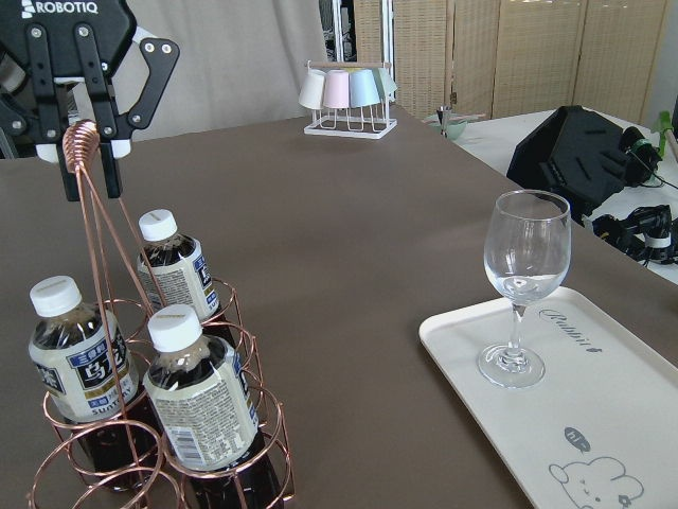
**Question:** Depth estimate for the point at (599, 213), please.
a. 33 cm
b. 182 cm
c. 103 cm
d. 59 cm
**Answer:** c

**Question:** Tell me the distance from the viewpoint to the point at (12, 314).
a. 71 cm
b. 147 cm
**Answer:** a

**Question:** Range to the point at (653, 155)?
a. 76 cm
b. 37 cm
c. 109 cm
d. 53 cm
**Answer:** c

**Question:** Distance from camera to the point at (488, 110): does it exceed 440 cm?
a. No
b. Yes
**Answer:** a

